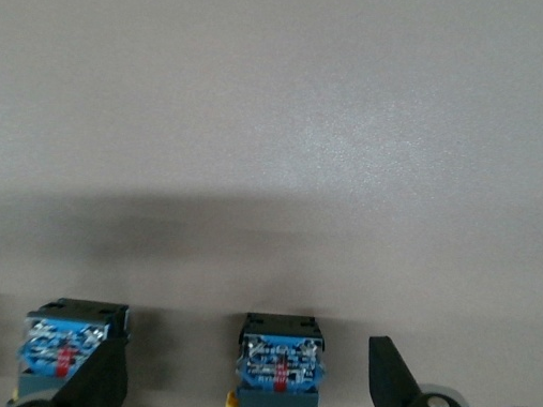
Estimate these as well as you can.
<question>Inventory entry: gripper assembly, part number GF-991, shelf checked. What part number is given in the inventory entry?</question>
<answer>The part number given is GF-991.</answer>
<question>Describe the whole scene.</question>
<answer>A plain, pale grey surface fills most of the view, with a soft bright patch towards the upper right and a blurred shadow across the middle. Along the bottom edge are two blue and black parts with red marks, and a black angular piece sits to the right of them.</answer>
<question>What distance is the surface at (230, 271) from the camera at? Reply in plain English.</question>
<answer>20 centimetres from the camera.</answer>
<question>Looking at this photo, what's the depth of the point at (231, 405)? Reply in plain English.</question>
<answer>The depth is 18 centimetres.</answer>
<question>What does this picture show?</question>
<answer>It shows a mostly bare, light grey surface with blue and black mechanical-looking parts poking in along the bottom edge.</answer>
<question>What distance is the surface at (9, 346) from the camera at? Reply in plain English.</question>
<answer>20 centimetres or so.</answer>
<question>How far is the surface at (347, 136) from where the picture was taken? Reply in plain English.</question>
<answer>19 centimetres from the camera.</answer>
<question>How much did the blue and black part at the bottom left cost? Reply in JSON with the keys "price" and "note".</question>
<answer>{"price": null, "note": "The photo doesn't show what this part cost."}</answer>
